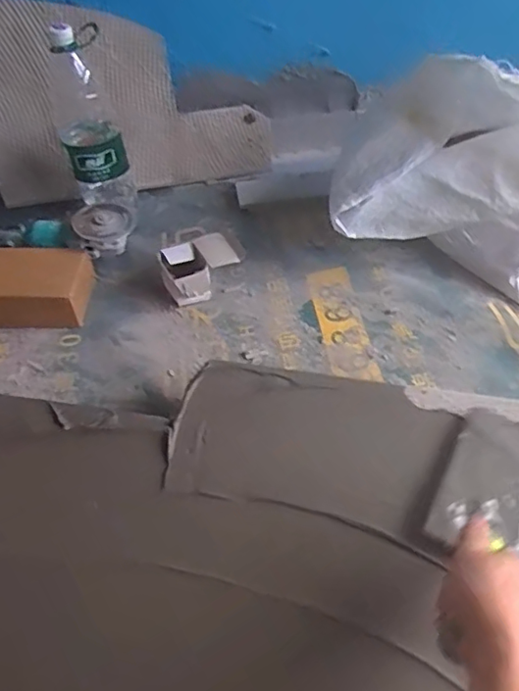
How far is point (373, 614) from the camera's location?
0.538 m

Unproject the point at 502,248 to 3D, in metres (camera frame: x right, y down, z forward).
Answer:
(0.365, -0.146, 0.859)

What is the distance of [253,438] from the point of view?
68.8 cm

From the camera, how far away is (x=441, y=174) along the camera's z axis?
83.5cm

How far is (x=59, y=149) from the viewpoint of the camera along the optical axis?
99.2 centimetres

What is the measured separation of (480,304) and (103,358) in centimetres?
55.9

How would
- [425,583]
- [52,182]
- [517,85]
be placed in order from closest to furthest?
[425,583]
[517,85]
[52,182]

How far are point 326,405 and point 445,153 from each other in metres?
0.424

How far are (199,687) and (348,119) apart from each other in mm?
973

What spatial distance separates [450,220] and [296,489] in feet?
1.537

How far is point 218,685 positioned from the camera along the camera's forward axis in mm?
526

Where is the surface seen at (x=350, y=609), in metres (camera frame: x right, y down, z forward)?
(0.085, 0.245, 0.545)

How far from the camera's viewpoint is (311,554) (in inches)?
23.00

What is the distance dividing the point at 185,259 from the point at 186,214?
0.543 feet

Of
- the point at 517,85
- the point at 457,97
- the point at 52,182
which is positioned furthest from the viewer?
the point at 52,182

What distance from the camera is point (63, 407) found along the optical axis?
0.719 metres

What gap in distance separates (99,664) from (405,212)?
0.680 m

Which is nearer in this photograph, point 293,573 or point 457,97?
point 293,573

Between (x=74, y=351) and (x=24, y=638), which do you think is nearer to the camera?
(x=24, y=638)

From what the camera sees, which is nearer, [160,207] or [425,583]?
[425,583]

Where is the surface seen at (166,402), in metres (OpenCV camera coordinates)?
(-0.125, 0.077, 0.796)

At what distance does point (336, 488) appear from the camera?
0.655 m

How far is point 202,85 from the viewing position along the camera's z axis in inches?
39.78
